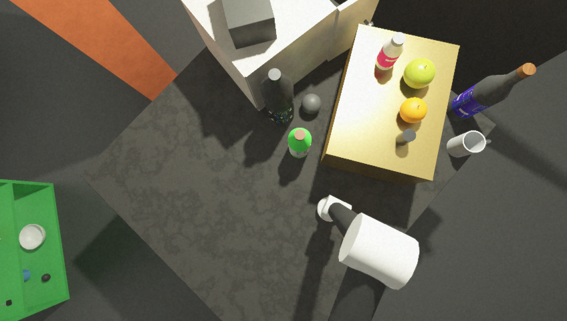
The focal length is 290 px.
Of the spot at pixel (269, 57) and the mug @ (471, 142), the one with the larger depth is the mug @ (471, 142).
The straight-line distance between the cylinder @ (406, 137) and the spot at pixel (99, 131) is 188.1 centimeters.
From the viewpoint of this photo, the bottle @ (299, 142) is 79.9 centimeters away.
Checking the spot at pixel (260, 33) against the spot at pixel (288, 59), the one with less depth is the spot at pixel (260, 33).
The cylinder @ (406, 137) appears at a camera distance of 70.1 centimeters.
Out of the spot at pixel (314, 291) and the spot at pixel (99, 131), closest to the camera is the spot at pixel (314, 291).
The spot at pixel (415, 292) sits 161.8 centimeters from the camera.
